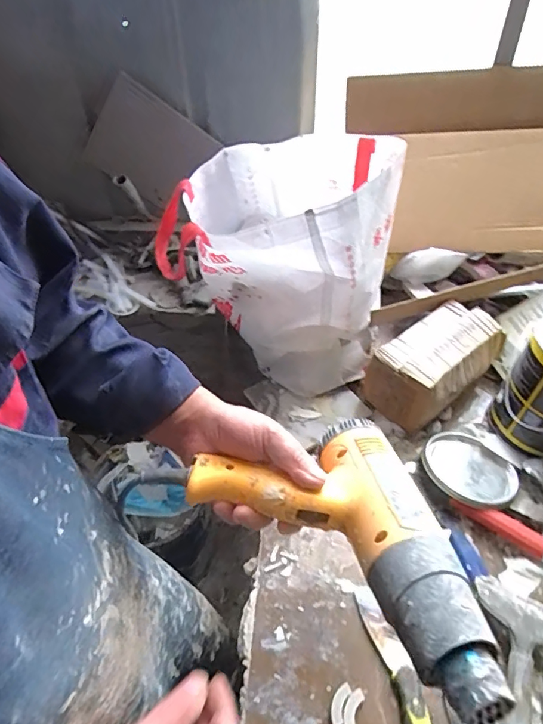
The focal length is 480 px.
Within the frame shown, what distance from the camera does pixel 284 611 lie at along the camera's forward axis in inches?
23.02

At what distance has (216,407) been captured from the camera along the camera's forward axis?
17.15 inches

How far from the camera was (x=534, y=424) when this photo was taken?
2.180 feet

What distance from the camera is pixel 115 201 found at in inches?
44.94

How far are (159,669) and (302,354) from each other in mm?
468

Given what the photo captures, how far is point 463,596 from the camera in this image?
32.4cm

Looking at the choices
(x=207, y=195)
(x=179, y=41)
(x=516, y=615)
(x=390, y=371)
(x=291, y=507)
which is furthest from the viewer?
(x=179, y=41)

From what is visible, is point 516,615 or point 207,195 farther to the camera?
point 207,195

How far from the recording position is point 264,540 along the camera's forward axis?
25.24 inches

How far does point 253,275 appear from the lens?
725 mm

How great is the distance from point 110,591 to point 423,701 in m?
0.377

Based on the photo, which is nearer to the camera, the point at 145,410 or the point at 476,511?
the point at 145,410

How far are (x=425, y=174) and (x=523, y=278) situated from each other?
26.1cm

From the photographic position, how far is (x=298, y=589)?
0.601 meters

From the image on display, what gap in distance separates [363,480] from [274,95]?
894 millimetres

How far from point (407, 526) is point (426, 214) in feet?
2.267

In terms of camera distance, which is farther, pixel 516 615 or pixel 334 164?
pixel 334 164

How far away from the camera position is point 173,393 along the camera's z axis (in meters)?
0.432

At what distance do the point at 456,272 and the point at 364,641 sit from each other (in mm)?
641

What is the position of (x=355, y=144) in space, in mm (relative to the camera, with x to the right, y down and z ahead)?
(125, -324, 711)

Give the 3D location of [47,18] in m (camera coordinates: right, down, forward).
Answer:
(-0.428, -0.658, 0.915)

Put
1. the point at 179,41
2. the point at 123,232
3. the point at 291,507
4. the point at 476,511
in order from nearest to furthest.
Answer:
the point at 291,507 < the point at 476,511 < the point at 179,41 < the point at 123,232

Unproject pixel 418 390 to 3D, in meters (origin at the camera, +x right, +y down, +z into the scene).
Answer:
(0.209, 0.040, 0.679)
